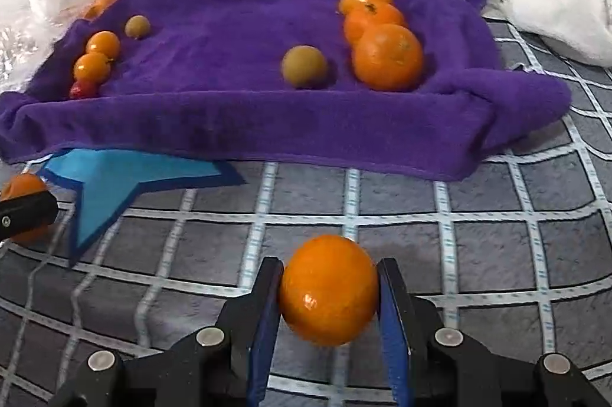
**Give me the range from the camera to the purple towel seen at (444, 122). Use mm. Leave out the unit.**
159

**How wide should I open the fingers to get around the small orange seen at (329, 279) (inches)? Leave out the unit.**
1.2

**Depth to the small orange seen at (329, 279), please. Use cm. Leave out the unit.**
10.4

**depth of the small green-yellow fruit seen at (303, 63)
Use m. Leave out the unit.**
0.210

